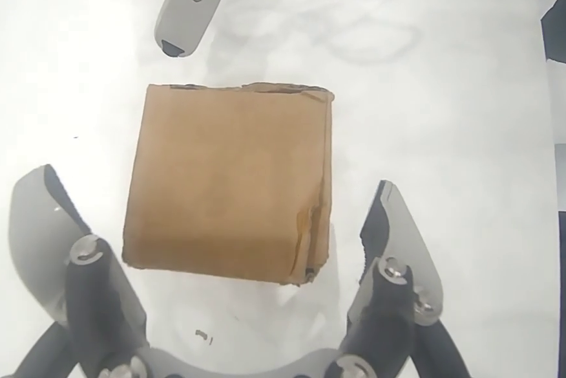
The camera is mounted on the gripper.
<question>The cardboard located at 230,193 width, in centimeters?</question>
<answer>8.3 centimeters</answer>
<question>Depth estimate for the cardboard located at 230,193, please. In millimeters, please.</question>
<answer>126 millimeters</answer>
